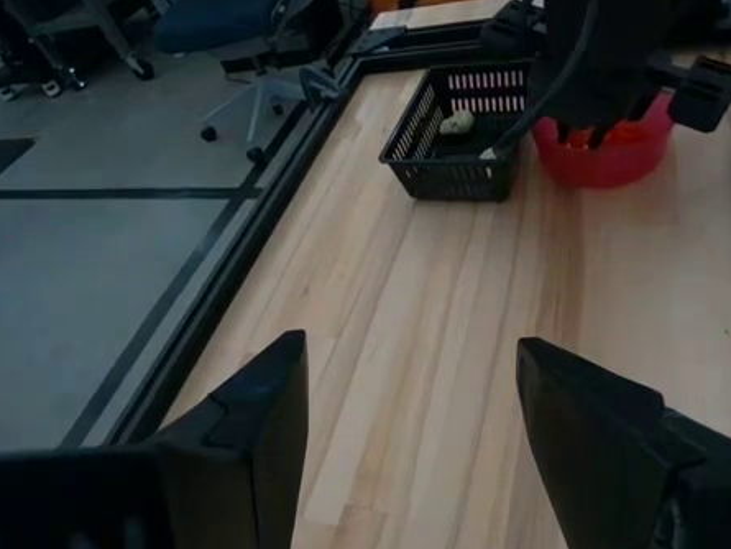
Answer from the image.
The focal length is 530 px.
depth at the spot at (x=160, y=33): 2051 mm
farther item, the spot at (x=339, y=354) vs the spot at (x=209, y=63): the spot at (x=209, y=63)
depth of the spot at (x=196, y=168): 2433 mm
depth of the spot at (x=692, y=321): 317 mm
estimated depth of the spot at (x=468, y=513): 282 mm
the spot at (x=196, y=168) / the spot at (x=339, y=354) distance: 2246 mm
